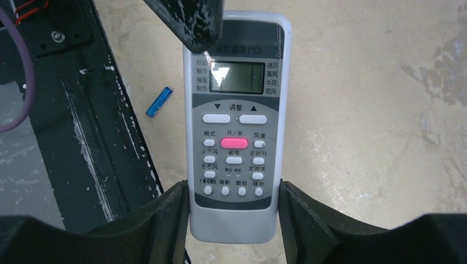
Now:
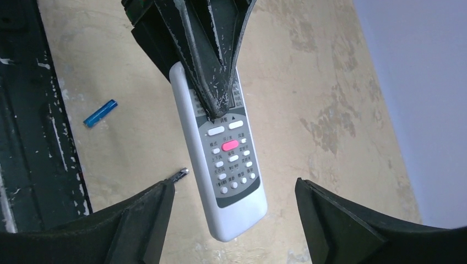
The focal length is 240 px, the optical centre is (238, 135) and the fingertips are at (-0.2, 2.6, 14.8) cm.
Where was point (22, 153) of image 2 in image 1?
[105, 147]
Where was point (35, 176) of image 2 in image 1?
[117, 166]
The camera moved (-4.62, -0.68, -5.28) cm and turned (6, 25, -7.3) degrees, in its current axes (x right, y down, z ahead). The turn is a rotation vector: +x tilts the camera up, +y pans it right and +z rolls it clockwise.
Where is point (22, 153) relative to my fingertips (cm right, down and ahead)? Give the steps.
Same point in image 1: (105, 147)
Lens distortion: small
Without the rotation = (105, 147) rotated by (-6, -25, 7.3) degrees = (-98, 150)
Shift in x = -98 − 22 = -120 px
Pixels from centre = -98 − 238 = -336 px
Depth = (focal length × move right − pixels from centre × move ahead) / shift = (240 × (-4.62) − (-336) × (-5.28)) / (-120) = (-1108.8 − 1774.08) / (-120) = -2882.88 / (-120) = 24.0 cm
Right of the camera ≈ -21.9 cm
Down from the camera ≈ 1.8 cm
From the fingertips = (right, down, depth) − fingertips = (-21.9, 1.8, 24.0) − (-0.2, 2.6, 14.8) = (-21.7, -0.8, 9.2) cm
Would the fingertips close on that exact spot? no
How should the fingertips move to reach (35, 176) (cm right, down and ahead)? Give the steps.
Same point in image 1: (117, 166)
Lens distortion: small
Without the rotation = (117, 166) rotated by (-6, -25, 7.3) degrees = (-79, 180)
Shift in x = -79 − 35 = -114 px
Pixels from centre = -79 − 238 = -317 px
Depth = (focal length × move right − pixels from centre × move ahead) / shift = (240 × (-4.62) − (-317) × (-5.28)) / (-114) = (-1108.8 − 1673.76) / (-114) = -2782.56 / (-114) = 24.4 cm
Right of the camera ≈ -20.9 cm
Down from the camera ≈ 4.3 cm
From the fingertips = (right, down, depth) − fingertips = (-20.9, 4.3, 24.4) − (-0.2, 2.6, 14.8) = (-20.7, 1.7, 9.6) cm
Would the fingertips close on that exact spot? no
